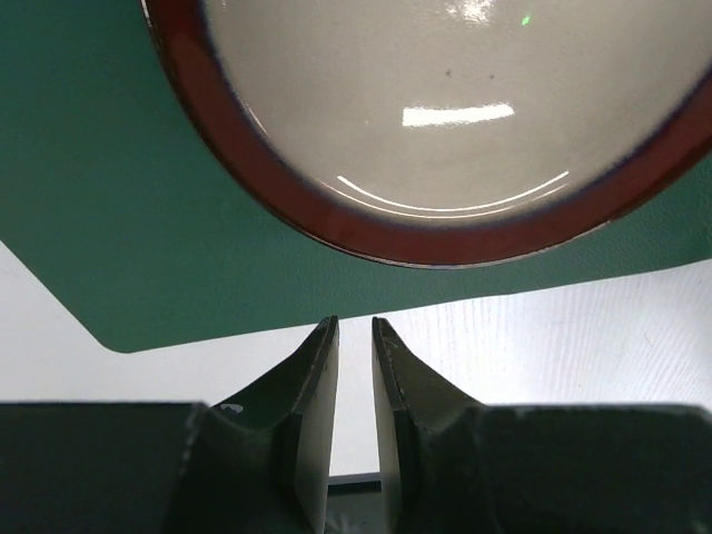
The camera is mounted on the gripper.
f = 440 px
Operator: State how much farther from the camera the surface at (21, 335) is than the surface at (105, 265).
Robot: The surface at (21, 335) sits 3.8 centimeters further back.
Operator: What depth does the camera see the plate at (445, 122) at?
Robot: Somewhere near 16.1 centimeters.
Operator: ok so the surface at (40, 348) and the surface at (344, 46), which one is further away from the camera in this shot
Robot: My answer is the surface at (40, 348).
